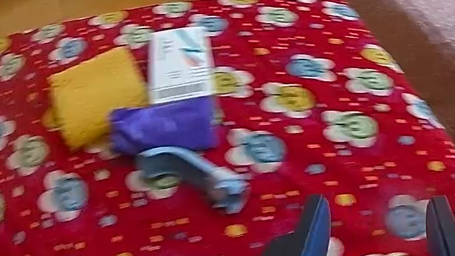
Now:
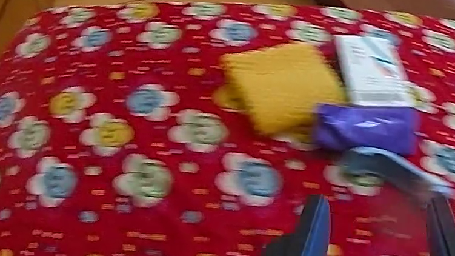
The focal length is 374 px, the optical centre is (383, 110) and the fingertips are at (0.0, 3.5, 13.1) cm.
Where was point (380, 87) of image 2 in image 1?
[182, 79]
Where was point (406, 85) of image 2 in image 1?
[216, 72]
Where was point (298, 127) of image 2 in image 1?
[105, 136]
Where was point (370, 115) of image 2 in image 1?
[162, 112]
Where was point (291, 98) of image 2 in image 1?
[97, 108]
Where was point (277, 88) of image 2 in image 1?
[86, 101]
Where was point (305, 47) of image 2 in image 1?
[120, 52]
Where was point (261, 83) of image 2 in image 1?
[74, 98]
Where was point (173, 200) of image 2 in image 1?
[7, 224]
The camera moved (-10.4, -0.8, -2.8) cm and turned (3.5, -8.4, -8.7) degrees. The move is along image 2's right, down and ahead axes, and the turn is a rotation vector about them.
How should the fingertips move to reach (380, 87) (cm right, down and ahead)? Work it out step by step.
In image 1: (182, 79)
Lens distortion: too large to triangulate
Estimated depth ≈ 29.6 cm
Right of the camera = (x - centre x) · depth / focal length = (380 - 383) · 29.6 / 374 = -0.2 cm
Down from the camera = (y - centre y) · depth / focal length = (87 - 110) · 29.6 / 374 = -1.8 cm
Offset = (right, down, depth) - fingertips = (-0.2, -1.8, 29.6) - (0.0, 3.5, 13.1) = (-0.2, -5.3, 16.5) cm
Is that point where the fingertips would close? no
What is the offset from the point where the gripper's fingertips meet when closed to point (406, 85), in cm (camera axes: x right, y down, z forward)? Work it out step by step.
In image 1: (216, 72)
Lens distortion: too large to triangulate
Estimated depth ≈ 30.5 cm
Right of the camera = (x - centre x) · depth / focal length = (406 - 383) · 30.5 / 374 = 1.9 cm
Down from the camera = (y - centre y) · depth / focal length = (85 - 110) · 30.5 / 374 = -2.0 cm
Offset = (right, down, depth) - fingertips = (1.9, -2.0, 30.5) - (0.0, 3.5, 13.1) = (1.9, -5.5, 17.4) cm
Is that point where the fingertips would close? no
